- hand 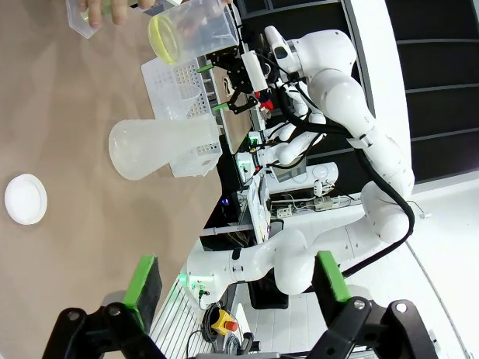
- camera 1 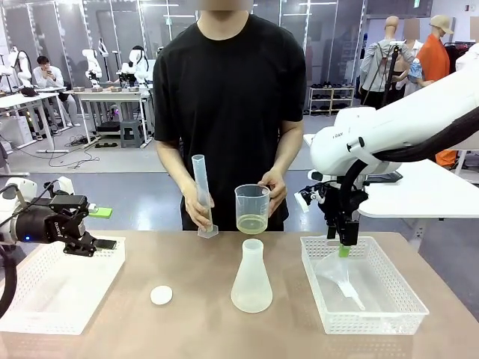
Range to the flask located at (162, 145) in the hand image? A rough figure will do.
It's roughly 0.4 m from the lens.
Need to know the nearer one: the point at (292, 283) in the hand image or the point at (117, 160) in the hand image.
The point at (117, 160) in the hand image is closer.
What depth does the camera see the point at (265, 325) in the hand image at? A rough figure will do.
About 2.8 m.
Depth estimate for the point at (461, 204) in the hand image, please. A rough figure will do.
It's about 3.8 m away.
